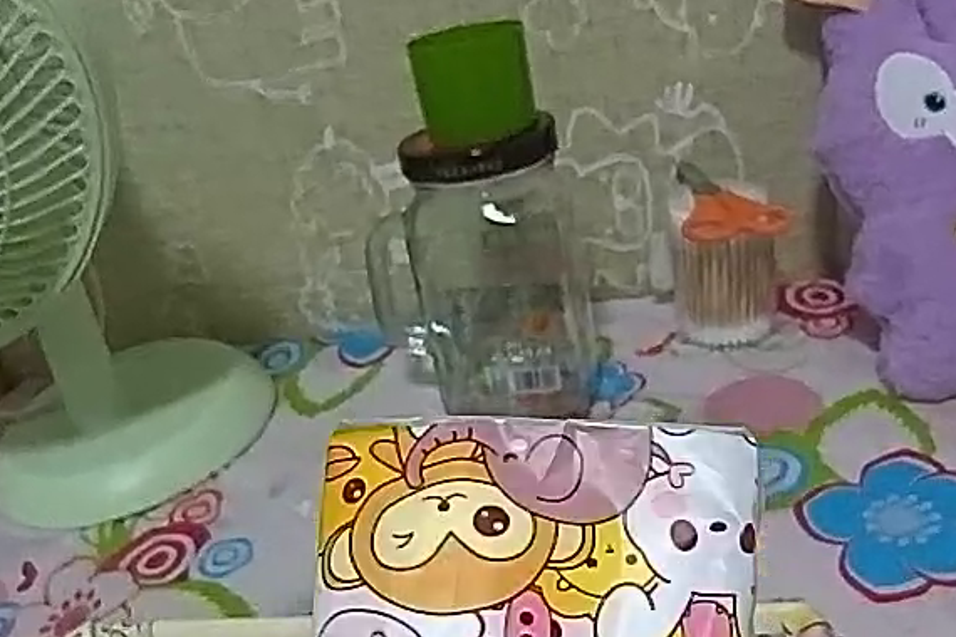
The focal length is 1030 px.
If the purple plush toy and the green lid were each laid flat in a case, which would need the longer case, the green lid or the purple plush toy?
The purple plush toy.

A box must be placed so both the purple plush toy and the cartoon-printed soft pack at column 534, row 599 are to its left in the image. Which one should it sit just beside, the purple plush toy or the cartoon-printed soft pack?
The purple plush toy.

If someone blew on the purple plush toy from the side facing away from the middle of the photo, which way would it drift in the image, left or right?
Left.

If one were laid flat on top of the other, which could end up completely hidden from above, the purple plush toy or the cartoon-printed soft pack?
The cartoon-printed soft pack.

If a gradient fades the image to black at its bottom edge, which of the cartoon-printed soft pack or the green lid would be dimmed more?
The cartoon-printed soft pack.

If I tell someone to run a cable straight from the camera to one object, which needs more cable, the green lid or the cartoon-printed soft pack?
The green lid.

